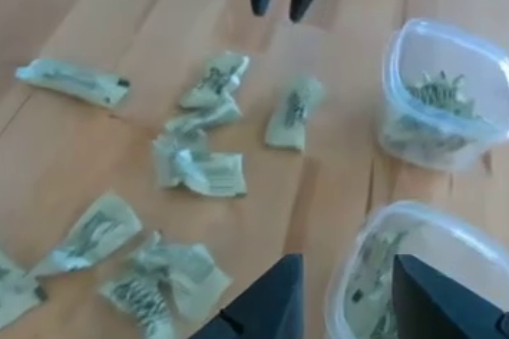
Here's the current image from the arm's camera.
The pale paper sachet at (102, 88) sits 27.6 cm from the camera.
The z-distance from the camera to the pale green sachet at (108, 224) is 23.4 cm.
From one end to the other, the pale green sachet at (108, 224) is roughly 4.5 cm.
